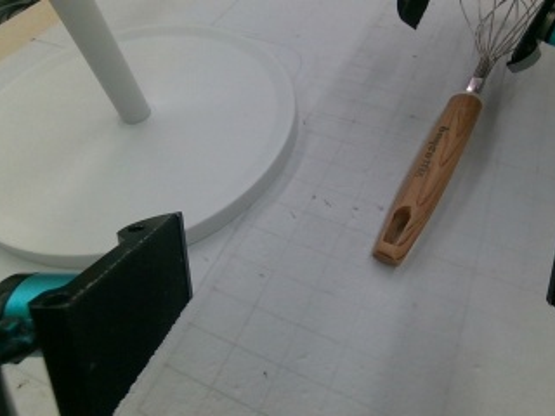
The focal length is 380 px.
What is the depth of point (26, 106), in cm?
25.3
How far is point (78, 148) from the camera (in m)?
0.231
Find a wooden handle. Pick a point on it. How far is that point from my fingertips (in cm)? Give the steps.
Where the fingertips would meet: at (363, 233), depth ≈ 11.4 cm
Wooden handle: at (437, 160), depth ≈ 20.8 cm
Forward = object depth − fingertip depth = 20.8 − 11.4 = 9.4 cm
Right of the fingertips ≈ 4.9 cm
Down from the fingertips ≈ -3.4 cm
Distance = √(forward² + right² + down²) = √(9.4² + 4.9² + (-3.4)²) = 11.1 cm
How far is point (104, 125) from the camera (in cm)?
24.2
